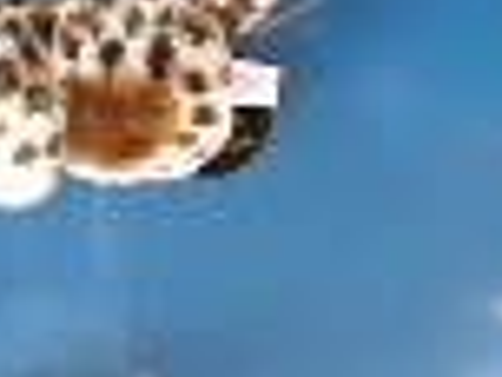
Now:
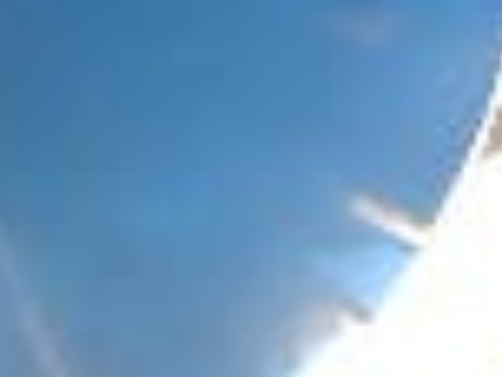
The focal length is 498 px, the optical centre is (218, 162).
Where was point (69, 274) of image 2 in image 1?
out of view
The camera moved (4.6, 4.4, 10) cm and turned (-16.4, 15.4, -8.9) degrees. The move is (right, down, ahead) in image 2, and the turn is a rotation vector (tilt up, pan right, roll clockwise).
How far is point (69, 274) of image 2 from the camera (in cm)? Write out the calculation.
Same point in image 1: out of view, so can't triangulate
Depth by eye ≈ 25.8 cm
